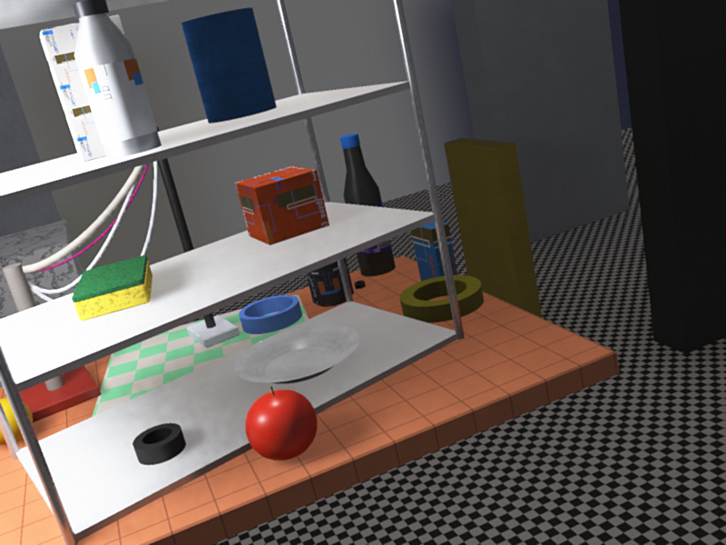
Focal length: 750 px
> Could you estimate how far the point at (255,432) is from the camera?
Approximately 0.726 metres.
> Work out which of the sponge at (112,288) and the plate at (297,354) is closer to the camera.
The sponge is closer.
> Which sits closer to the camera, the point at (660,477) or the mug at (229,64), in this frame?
The mug at (229,64) is in front.
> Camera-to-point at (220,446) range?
Close to 0.791 metres.
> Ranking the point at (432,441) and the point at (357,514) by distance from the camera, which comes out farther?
That would be the point at (357,514).
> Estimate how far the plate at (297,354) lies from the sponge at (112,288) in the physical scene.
roughly 0.275 metres
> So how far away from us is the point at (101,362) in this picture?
Estimated at 1.134 metres.
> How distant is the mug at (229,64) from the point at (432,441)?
~0.467 metres
